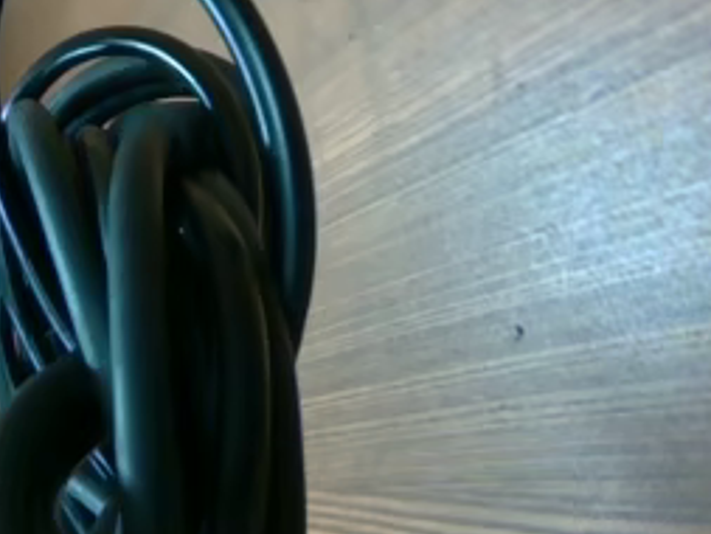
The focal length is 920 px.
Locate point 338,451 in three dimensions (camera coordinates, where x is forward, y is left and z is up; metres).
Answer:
(0.355, 0.008, -0.070)

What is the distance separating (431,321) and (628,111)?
0.321 ft

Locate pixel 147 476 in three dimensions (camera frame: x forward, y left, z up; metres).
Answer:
(0.080, 0.018, -0.018)

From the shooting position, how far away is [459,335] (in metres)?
0.303

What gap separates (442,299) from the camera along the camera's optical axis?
1.016 feet

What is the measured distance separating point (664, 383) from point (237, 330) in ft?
0.582

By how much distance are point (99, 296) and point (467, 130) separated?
22.6cm

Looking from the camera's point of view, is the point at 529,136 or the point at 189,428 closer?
the point at 189,428

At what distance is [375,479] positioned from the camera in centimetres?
33.7

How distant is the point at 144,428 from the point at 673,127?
0.194 meters

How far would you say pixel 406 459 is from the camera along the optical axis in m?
0.324

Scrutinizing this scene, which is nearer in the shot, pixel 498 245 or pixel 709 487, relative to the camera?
pixel 709 487

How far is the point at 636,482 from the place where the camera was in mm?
249

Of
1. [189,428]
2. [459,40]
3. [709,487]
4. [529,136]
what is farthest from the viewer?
[459,40]

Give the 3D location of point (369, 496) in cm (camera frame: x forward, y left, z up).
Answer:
(34.0, -0.3, -8.2)

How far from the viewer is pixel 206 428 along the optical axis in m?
0.086

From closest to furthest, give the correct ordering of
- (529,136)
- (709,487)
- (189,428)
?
(189,428) < (709,487) < (529,136)

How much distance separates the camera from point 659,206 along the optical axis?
245 mm

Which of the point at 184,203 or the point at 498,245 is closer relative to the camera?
the point at 184,203

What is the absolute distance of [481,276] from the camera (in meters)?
0.295

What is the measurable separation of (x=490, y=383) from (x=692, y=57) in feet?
0.365

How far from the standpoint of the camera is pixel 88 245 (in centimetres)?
9.5

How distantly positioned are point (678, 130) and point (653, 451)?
0.263 ft
